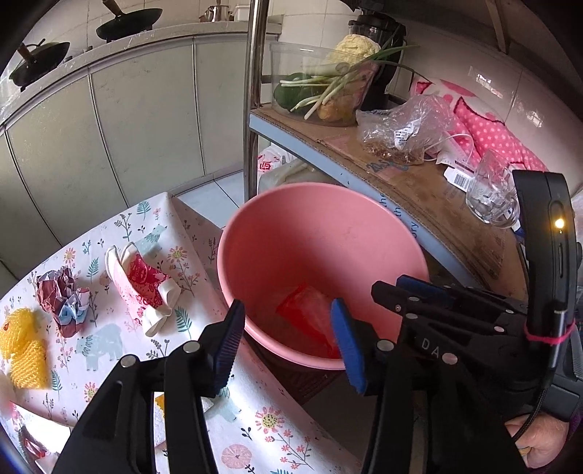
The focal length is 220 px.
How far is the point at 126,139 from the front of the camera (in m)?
0.606

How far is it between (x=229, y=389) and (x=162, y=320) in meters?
0.074

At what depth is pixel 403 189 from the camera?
258 mm

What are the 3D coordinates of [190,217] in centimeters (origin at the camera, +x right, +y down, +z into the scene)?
(-13.9, -4.2, 29.2)

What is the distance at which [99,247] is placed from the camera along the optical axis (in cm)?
19.5

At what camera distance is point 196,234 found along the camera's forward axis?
30.2 cm

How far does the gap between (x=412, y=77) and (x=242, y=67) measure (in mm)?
675

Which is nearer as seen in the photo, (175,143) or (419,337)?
(419,337)

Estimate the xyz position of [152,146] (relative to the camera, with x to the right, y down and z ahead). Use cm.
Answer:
(-54.5, -40.5, 70.8)

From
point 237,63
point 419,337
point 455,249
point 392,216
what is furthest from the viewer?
point 237,63

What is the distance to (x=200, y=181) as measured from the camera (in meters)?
0.994

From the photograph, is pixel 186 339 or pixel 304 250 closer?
pixel 186 339

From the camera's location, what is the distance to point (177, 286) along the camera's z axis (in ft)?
0.544

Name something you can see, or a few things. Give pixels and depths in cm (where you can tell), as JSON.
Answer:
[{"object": "floral tablecloth", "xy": [267, 441], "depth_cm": 11.3}, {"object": "red plastic wrapper", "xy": [310, 317]}, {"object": "glass mug", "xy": [492, 193]}, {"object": "pink bucket", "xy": [321, 226], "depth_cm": 32.9}, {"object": "red-and-white crumpled bag", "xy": [142, 284], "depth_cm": 15.9}, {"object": "plastic bag", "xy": [401, 131], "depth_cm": 24.9}]

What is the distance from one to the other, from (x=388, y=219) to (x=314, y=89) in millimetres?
263

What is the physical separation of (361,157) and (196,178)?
887 mm

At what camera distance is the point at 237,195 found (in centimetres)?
101.9

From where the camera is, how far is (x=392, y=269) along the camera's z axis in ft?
0.921
